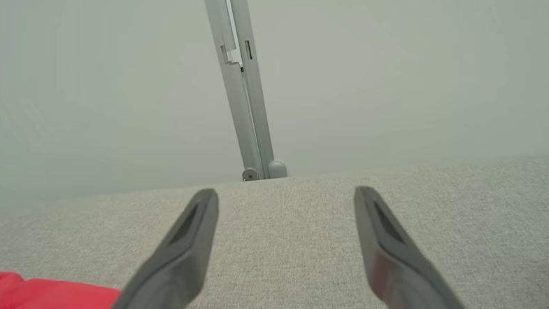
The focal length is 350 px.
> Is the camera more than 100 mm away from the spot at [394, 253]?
Nope
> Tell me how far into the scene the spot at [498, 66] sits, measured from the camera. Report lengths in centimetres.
63.6 cm
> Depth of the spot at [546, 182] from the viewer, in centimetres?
36.0 cm
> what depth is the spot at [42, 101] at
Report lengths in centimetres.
75.1 cm
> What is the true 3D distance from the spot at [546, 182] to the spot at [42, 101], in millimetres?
899 mm
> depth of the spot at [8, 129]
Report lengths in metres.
0.792 m
